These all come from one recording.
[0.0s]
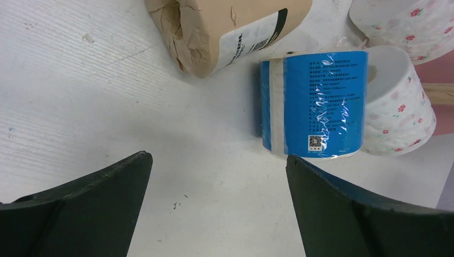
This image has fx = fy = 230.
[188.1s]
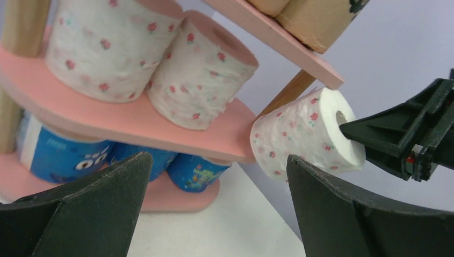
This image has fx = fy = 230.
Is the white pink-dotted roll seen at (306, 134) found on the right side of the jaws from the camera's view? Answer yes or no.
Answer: Yes.
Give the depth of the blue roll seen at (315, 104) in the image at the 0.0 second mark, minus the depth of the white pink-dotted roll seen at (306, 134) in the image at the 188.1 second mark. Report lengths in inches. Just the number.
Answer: -2.3
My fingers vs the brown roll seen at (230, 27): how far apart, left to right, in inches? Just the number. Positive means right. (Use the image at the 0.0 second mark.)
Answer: 0.3
